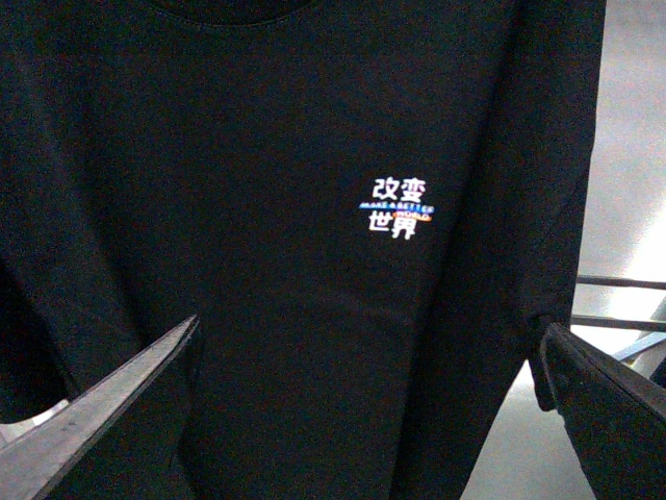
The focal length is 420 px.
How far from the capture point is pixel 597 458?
8.2cm

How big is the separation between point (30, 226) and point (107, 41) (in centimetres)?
13.3

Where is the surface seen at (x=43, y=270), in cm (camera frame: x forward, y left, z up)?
(29.1, 20.5, -1.0)

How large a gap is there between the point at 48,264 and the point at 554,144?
0.341 metres

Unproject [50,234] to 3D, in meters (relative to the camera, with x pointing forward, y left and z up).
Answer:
(0.279, 0.191, 0.014)

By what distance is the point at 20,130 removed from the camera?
24.1cm

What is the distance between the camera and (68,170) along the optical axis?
0.257 meters

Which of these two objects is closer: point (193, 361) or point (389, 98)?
point (193, 361)

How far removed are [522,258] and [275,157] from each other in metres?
0.179

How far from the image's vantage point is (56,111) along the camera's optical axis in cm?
23.9

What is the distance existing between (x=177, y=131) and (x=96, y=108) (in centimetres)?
4.9

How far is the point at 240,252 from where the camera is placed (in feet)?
0.976

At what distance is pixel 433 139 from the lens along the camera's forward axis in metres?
0.264

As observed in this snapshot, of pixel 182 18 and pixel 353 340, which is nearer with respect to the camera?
pixel 182 18

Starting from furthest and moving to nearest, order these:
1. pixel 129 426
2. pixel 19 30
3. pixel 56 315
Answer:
pixel 56 315 → pixel 19 30 → pixel 129 426

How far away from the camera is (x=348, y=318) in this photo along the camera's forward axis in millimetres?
337

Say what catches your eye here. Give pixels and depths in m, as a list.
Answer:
- T-shirt (259, 207): 0.281 m

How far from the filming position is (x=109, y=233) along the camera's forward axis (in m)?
0.286
